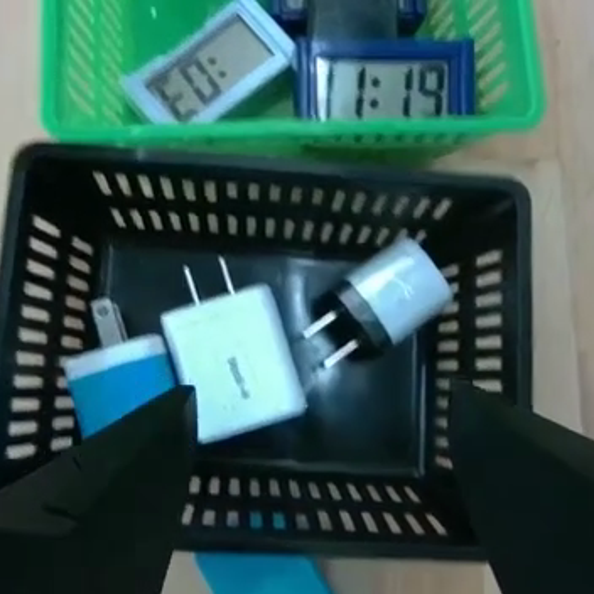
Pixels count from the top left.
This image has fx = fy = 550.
Keeping the black basket at x=331, y=483 where it is, which way must the white charger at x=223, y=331 be moved to reach it, right or left? Return JSON.
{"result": "right"}

Should the gripper move down or up in the image to line up with the black basket at x=331, y=483? Return JSON.
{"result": "down"}

Relative to the black basket at x=331, y=483, is the white charger up or down in the image? Return JSON.
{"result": "up"}

